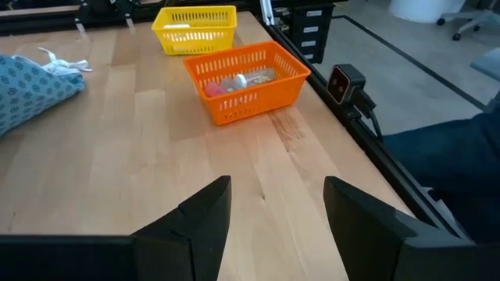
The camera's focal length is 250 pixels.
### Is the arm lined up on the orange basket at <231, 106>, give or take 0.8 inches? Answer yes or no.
No

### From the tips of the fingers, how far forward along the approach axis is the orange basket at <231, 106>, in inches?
9.7 inches

